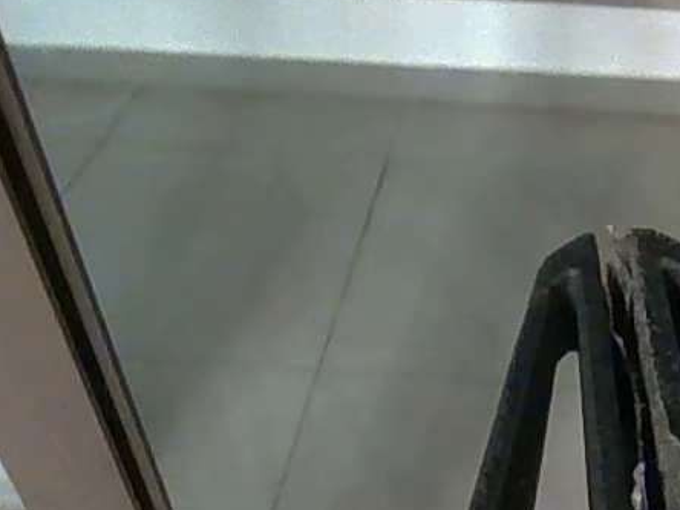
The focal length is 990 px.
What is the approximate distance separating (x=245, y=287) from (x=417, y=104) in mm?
572

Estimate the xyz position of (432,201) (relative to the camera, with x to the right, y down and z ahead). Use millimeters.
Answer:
(171, -97, 1796)

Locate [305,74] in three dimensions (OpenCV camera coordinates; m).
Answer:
(-0.064, -0.377, 2.123)

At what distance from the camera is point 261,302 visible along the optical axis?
1.657 meters

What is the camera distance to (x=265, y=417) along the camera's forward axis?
1.473 m

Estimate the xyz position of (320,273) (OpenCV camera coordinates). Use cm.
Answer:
(-2.7, 3.1, 169.1)

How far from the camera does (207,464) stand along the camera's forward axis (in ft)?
4.678

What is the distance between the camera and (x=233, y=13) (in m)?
2.114

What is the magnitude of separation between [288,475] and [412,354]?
10.70 inches

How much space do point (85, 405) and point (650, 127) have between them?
151.8 cm

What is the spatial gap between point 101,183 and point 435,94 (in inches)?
26.02

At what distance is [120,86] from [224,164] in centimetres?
36.6

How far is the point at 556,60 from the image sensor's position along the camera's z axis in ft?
6.620

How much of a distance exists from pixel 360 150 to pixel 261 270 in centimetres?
35.0

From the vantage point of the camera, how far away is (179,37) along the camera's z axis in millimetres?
2177

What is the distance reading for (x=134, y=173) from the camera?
1.944 meters

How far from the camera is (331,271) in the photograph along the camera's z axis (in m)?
1.688

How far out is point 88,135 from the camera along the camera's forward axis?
204.8 centimetres
